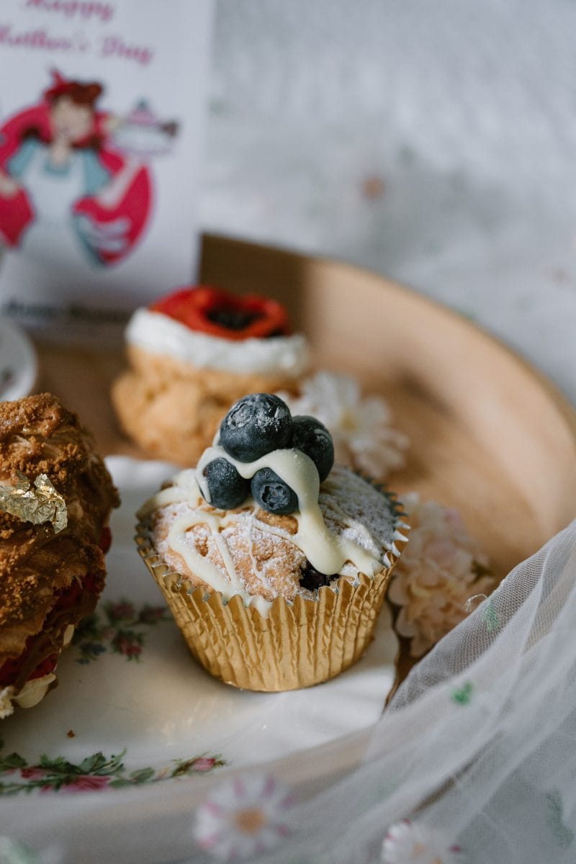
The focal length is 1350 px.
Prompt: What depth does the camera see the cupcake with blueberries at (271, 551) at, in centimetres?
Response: Roughly 34.2 cm.

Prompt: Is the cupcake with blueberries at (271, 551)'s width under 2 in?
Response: No

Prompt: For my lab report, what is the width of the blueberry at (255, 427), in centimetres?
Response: I'd say 1.9 cm.

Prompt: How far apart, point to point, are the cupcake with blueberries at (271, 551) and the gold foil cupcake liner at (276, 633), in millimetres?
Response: It's about 22 mm.

